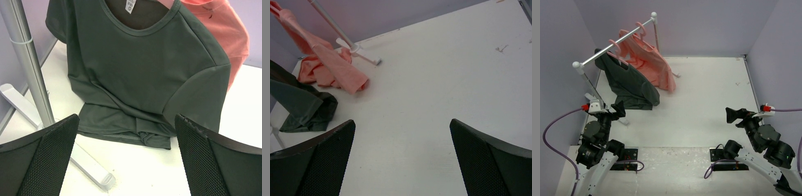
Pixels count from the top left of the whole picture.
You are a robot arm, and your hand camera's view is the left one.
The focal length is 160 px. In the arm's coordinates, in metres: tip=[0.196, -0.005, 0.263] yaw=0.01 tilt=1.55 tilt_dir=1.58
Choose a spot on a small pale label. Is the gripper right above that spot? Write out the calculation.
Small pale label: at (130, 6)
Going straight down, the gripper lands at: (107, 184)
Error right in the picture ≈ -0.001 m
Error up in the picture ≈ 0.253 m
Picture right, in the arm's axes = (cos(yaw), sin(yaw)) = (cos(0.01), sin(0.01)) = (1.000, 0.010)
Picture up, in the arm's axes = (-sin(yaw), cos(yaw)) = (-0.010, 1.000)
Move = error right * picture right + error up * picture up = -0.001 * (1.000, 0.010) + 0.253 * (-0.010, 1.000) = (-0.004, 0.253) m
Target = tip + move = (0.196, -0.005) + (-0.004, 0.253) = (0.192, 0.248) m
Length of the move = sqrt((-0.004)^2 + 0.253^2) = 0.253 m
Lined up (within 0.02 m)? 0.253 >= 0.02, so no
